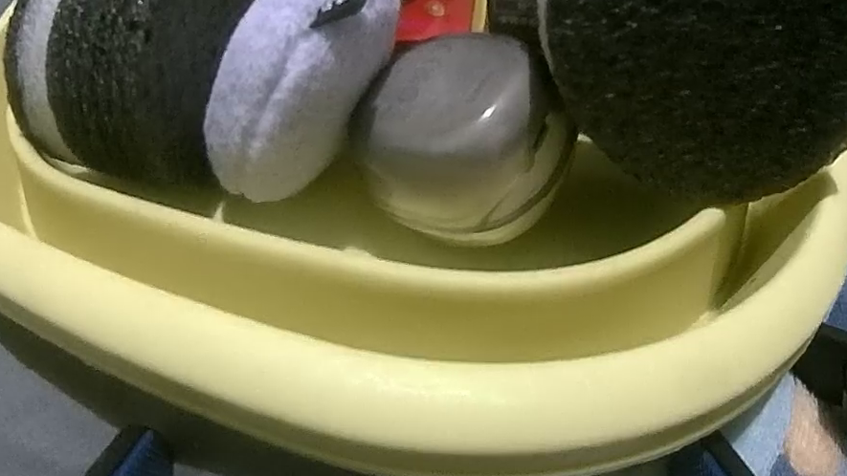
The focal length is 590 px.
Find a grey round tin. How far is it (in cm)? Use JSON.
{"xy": [461, 133], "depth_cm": 11.1}
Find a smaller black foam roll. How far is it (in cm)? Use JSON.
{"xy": [136, 47], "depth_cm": 10.1}
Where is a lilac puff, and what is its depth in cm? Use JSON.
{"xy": [299, 66], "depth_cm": 10.6}
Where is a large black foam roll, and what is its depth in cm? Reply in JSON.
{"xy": [710, 18], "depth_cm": 8.3}
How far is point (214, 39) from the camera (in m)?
0.11
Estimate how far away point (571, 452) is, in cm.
7.4
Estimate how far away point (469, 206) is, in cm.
11.6
